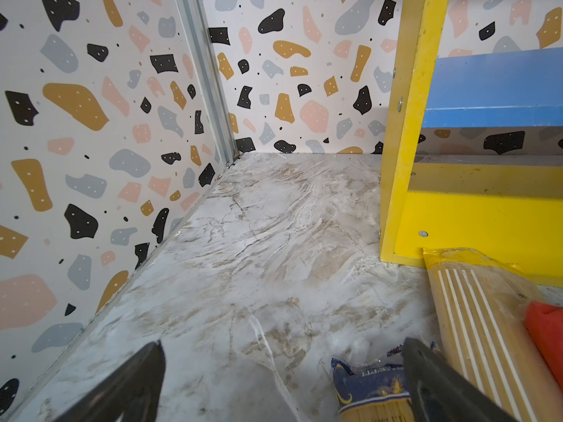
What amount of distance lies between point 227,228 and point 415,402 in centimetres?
27.8

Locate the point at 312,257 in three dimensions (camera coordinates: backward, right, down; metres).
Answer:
(-0.266, 0.035, 0.050)

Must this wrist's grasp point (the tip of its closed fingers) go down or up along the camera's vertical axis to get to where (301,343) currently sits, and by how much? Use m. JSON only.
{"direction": "down", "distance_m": 0.049}

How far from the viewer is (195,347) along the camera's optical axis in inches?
8.02

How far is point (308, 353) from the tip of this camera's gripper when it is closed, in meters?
0.112

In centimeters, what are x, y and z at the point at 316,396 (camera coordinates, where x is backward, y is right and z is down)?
(-16.5, 2.5, 12.5)

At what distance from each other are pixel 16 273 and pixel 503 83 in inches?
17.83

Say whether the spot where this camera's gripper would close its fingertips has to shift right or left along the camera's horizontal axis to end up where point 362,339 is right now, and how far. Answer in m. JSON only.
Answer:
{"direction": "right", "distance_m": 0.066}

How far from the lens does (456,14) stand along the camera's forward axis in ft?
1.147

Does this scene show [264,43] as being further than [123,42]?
Yes

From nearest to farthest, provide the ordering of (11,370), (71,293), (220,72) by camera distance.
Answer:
(11,370) < (71,293) < (220,72)

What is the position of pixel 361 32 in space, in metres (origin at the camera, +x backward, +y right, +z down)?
(-0.389, 0.128, -0.266)

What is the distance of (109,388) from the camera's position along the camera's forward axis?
0.067 m

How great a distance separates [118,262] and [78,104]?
188 millimetres

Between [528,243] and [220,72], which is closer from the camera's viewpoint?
[528,243]

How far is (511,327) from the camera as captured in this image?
141 millimetres

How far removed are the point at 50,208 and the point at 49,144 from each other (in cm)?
6.3

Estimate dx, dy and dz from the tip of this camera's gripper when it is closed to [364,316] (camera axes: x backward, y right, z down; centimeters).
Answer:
(-11.3, 7.3, 3.3)

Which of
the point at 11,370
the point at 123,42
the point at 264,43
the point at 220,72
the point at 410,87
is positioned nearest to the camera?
the point at 410,87

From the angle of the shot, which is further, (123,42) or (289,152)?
(289,152)

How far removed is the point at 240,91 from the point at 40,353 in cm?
47.1

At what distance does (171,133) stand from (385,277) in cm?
39.0

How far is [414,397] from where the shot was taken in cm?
8.3

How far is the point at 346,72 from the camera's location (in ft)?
1.384

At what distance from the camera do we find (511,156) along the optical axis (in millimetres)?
404

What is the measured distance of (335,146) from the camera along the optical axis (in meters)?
0.495

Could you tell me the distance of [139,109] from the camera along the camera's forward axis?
1.167ft
